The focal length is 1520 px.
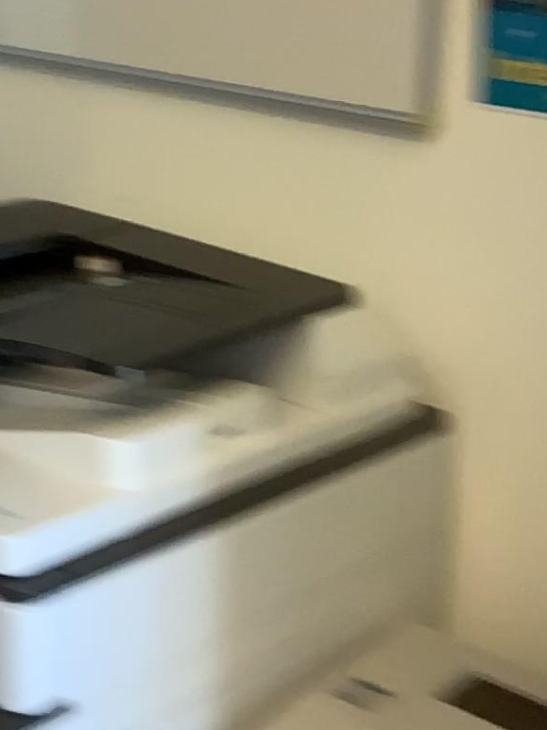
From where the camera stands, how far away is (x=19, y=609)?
1130 mm

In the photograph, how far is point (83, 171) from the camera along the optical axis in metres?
1.74

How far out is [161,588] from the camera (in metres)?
1.23

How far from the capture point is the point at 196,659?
4.01ft

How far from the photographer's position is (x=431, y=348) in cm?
142

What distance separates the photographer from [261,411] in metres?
1.26

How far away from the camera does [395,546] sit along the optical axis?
1.38 m

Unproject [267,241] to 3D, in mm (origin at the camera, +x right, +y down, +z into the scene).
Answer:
(-6, -126, 1559)

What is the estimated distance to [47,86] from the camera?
5.69 ft

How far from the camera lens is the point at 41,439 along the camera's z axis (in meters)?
1.22
